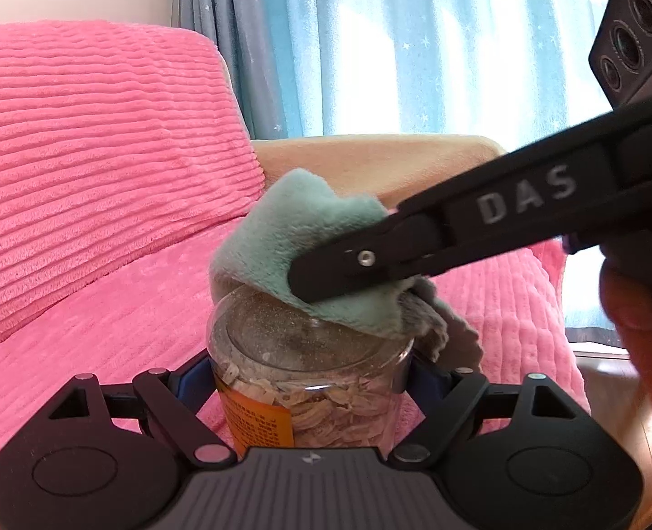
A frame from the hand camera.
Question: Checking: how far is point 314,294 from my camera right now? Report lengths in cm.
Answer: 12 centimetres.

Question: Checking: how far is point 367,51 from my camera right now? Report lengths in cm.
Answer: 69 centimetres.

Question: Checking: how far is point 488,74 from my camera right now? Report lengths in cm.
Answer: 62 centimetres.

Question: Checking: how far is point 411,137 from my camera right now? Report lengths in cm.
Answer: 60 centimetres.

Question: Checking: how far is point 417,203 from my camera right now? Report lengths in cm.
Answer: 8 centimetres.

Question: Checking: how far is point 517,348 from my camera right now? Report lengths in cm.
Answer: 24 centimetres.

